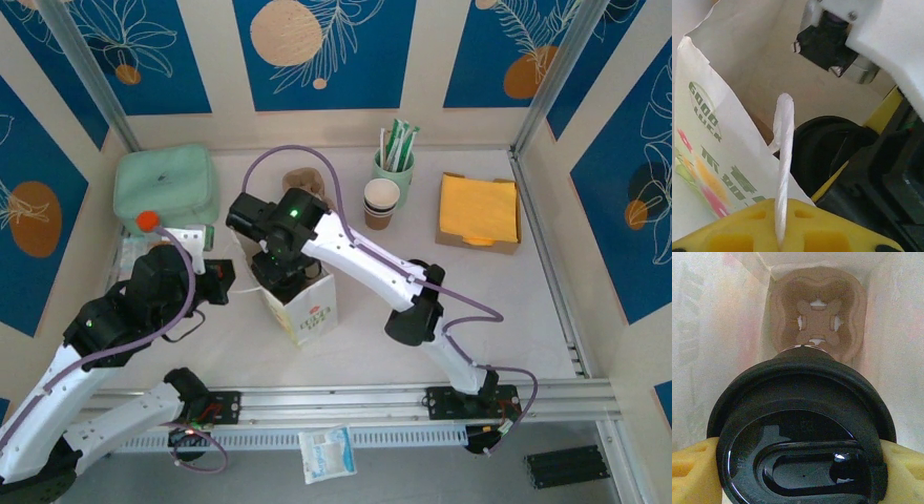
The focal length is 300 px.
Measured from the camera, the bag @ x=714, y=141 is 18.2 cm away.
In camera coordinates, the lid @ x=825, y=145 has a depth of 20.5 cm.
The surface at x=814, y=102 lies at roughly 29.8 cm from the camera.
The depth of the surface at x=919, y=143 is 11.4 cm.
